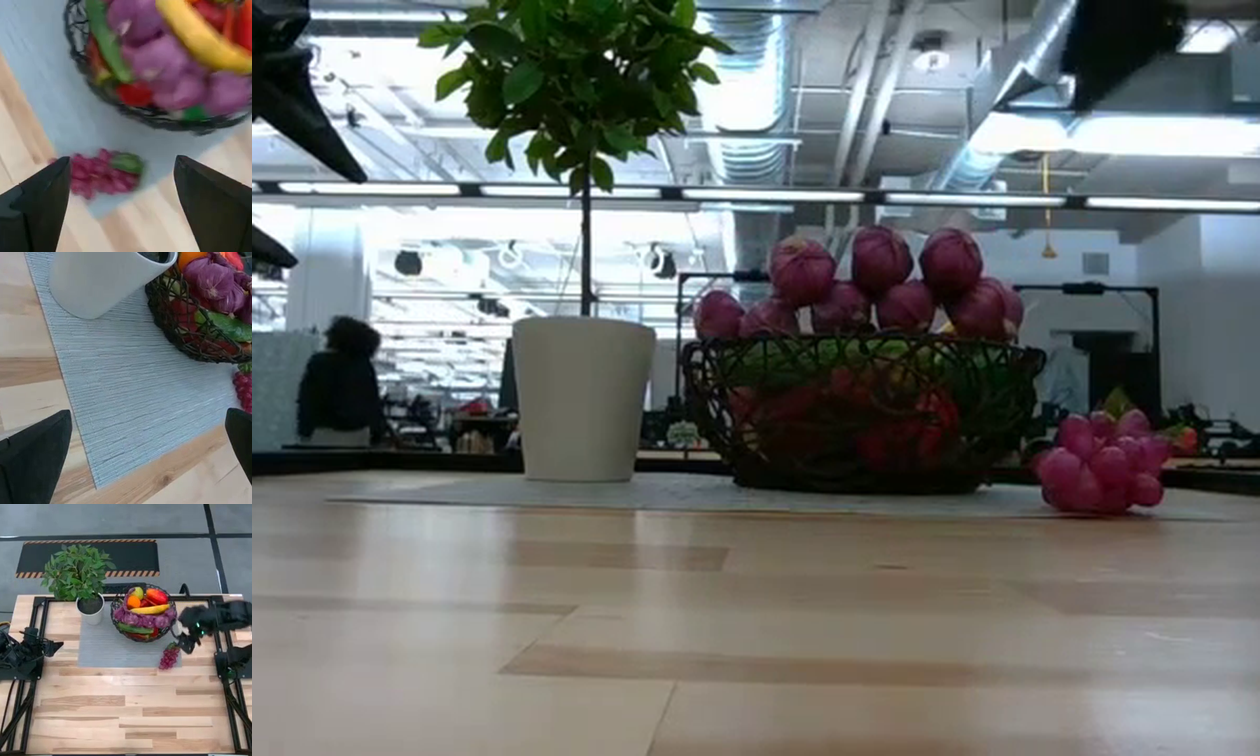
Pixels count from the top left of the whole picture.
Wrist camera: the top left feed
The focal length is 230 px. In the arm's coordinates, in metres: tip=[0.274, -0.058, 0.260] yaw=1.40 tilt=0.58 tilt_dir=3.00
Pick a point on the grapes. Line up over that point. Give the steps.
Grapes: at (99, 171)
Spot straight below the gripper: (110, 173)
Error right in the image ≈ -0.016 m
Error up in the image ≈ 0.002 m
Image right, in the arm's axes = (cos(yaw), sin(yaw)) = (cos(1.40), sin(1.40)) = (0.170, 0.985)
Image up, in the arm's axes = (-sin(yaw), cos(yaw)) = (-0.985, 0.170)
Move = error right × image right + error up × image up = -0.016 × (0.170, 0.985) + 0.002 × (-0.985, 0.170) = (-0.005, -0.015) m
New position = tip + move = (0.274, -0.058) + (-0.005, -0.015) = (0.269, -0.073) m
Length of the move = √((-0.005)² + (-0.015)²) = 0.016 m
Lined up already (within 0.02 m)? 0.016 < 0.02, so yes
